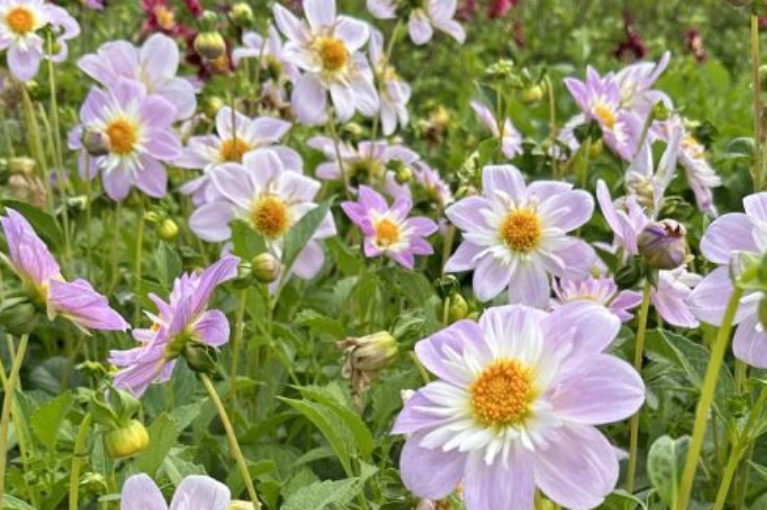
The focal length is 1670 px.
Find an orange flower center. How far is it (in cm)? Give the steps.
Pixel: (503, 393)
Edges: (482, 423), (522, 363)
Apparent size = sqrt((522 - 482)^2 + (423 - 363)^2) = 72 px
Actual size: about 2.8 cm
Depth = focal length * actual size / apparent size = 1670 * 2.8 / 72 = 64.9 cm
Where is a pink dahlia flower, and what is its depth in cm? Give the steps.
Pixel: (518, 412)
Edges: (406, 484), (615, 334)
Apparent size = sqrt((615 - 406)^2 + (484 - 334)^2) = 257 px
Actual size: about 10.2 cm
Depth = focal length * actual size / apparent size = 1670 * 10.2 / 257 = 66.3 cm
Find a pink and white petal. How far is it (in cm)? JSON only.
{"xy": [498, 490], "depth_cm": 65.4}
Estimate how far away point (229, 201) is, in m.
1.125
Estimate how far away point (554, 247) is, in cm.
90.2
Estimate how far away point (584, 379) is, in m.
0.650
